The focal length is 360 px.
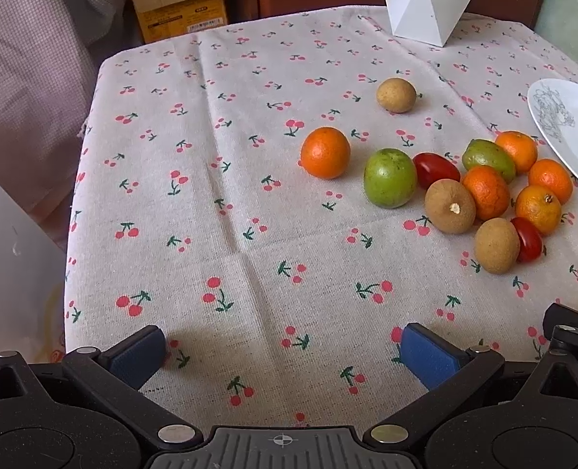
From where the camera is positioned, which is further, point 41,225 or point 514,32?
point 41,225

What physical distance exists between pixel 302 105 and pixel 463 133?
0.402 feet

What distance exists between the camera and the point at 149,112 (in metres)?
0.255

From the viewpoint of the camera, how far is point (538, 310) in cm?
15.9

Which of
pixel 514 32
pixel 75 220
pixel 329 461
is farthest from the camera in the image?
pixel 514 32

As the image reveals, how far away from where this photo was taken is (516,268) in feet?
0.572

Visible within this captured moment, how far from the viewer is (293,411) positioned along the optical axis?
136 millimetres

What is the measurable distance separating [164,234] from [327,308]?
3.69 inches

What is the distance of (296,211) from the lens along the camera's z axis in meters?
0.197

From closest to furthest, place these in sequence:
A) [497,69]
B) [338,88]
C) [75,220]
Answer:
1. [75,220]
2. [338,88]
3. [497,69]

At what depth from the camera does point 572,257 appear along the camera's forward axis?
177mm

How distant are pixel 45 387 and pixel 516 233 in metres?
0.208

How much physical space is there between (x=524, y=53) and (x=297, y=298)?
423 millimetres

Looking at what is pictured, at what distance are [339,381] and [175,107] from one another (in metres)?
0.223

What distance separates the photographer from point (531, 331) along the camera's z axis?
153 mm

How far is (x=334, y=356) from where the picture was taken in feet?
0.493

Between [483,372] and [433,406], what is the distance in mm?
23

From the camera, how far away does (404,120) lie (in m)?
0.247

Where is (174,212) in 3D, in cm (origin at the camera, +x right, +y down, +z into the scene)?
(-6.4, -1.2, 19.5)

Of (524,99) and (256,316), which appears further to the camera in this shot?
(524,99)

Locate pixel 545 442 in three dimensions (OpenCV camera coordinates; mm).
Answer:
(49, 39, 48)

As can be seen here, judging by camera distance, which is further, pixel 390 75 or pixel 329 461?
pixel 390 75

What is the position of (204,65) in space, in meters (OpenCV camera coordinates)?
(-0.076, -0.153, 0.296)
